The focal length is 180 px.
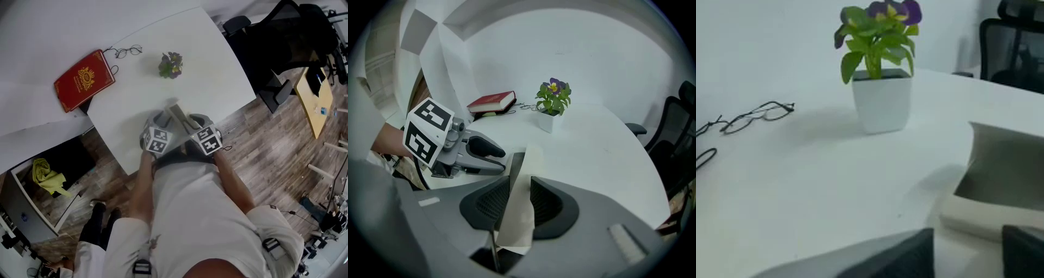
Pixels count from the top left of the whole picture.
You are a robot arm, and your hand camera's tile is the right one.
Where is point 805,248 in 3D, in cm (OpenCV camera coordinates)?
(-4.7, 7.0, 12.3)

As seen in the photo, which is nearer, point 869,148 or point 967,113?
point 869,148

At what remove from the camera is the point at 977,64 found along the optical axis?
111.5cm

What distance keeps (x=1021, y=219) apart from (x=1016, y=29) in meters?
1.03

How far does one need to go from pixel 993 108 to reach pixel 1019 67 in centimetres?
75.2

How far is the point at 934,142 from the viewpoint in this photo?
0.656 feet

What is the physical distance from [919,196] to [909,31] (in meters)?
0.17

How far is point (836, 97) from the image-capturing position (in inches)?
14.65

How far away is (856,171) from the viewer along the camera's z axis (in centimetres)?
18.1

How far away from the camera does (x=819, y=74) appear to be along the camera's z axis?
460 millimetres

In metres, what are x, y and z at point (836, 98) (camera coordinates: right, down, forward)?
(-0.064, -0.074, 0.366)

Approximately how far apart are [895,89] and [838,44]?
79mm

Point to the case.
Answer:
[1040,181]

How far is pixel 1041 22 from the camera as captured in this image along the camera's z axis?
54.0 centimetres

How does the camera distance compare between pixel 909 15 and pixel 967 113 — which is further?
pixel 967 113

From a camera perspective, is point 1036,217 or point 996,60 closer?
point 1036,217

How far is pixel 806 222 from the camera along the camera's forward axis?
0.464ft

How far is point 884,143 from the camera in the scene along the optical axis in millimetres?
214
